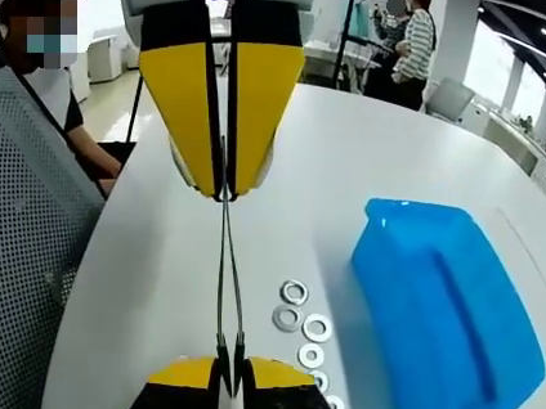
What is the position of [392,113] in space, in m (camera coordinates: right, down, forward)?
(0.296, -0.227, 0.601)

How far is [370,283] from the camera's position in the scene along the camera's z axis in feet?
0.579

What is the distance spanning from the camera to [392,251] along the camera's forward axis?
6.04 inches

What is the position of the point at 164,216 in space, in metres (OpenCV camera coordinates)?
(-0.089, 0.009, 0.212)

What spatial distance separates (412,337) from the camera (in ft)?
0.401

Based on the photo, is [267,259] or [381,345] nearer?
[381,345]

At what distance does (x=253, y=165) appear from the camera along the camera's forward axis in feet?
0.246

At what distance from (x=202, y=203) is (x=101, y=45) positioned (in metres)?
4.074

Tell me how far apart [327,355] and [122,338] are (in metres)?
0.124

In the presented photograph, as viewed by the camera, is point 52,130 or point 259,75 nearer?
point 259,75

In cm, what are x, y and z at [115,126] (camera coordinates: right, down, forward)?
(-131.0, -70.8, 198.1)

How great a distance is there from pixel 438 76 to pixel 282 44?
4486mm

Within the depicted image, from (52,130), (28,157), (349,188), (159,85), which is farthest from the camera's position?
(349,188)

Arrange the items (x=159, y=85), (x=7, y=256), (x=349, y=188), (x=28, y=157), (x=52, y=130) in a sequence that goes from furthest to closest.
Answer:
(x=349, y=188), (x=52, y=130), (x=28, y=157), (x=7, y=256), (x=159, y=85)

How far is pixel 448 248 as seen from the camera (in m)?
0.217

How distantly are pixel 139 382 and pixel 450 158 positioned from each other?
0.594 metres

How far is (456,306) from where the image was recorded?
0.601 ft

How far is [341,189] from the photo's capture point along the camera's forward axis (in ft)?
0.941

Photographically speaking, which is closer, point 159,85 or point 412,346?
point 159,85

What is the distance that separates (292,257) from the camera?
20.1cm

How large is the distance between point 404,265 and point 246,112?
0.122 m

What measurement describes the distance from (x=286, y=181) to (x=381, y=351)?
184 millimetres

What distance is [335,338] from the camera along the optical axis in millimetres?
154
